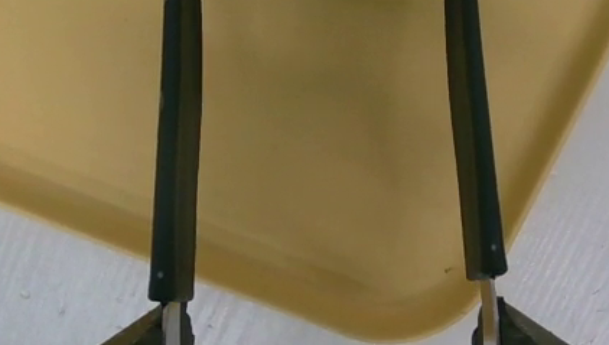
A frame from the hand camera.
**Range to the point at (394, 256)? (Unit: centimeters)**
Estimated at 20.2 centimeters.

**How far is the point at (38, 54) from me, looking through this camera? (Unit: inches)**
7.5 inches or so.

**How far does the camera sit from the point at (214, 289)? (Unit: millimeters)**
206 millimeters from the camera.

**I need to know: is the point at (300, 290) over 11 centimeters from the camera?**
yes

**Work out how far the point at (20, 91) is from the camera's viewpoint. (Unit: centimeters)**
The camera is 19.1 centimeters from the point at (20, 91).

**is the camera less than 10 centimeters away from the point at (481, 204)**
no

